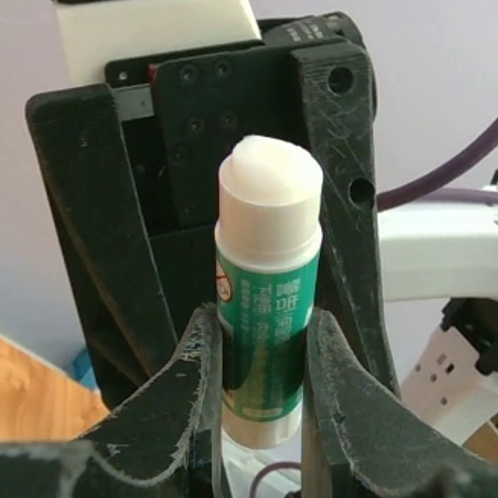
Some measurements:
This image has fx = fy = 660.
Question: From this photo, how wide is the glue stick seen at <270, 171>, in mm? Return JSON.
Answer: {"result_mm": 19}

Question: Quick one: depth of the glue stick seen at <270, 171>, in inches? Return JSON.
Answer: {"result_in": 4}

